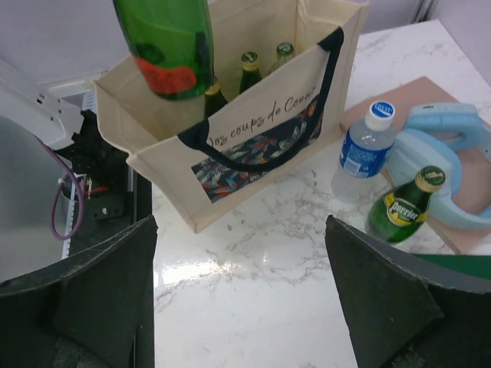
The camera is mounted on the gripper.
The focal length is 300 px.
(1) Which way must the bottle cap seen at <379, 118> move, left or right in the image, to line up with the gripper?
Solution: left
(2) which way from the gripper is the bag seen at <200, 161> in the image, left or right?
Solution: left
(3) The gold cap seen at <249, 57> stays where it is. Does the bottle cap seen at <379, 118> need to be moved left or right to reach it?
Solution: left
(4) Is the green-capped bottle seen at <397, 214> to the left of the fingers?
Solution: No
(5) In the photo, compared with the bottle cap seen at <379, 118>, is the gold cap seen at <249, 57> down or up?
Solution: up
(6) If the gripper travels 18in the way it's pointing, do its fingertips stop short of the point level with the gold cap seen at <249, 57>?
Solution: No
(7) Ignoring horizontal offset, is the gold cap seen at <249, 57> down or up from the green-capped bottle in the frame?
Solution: up
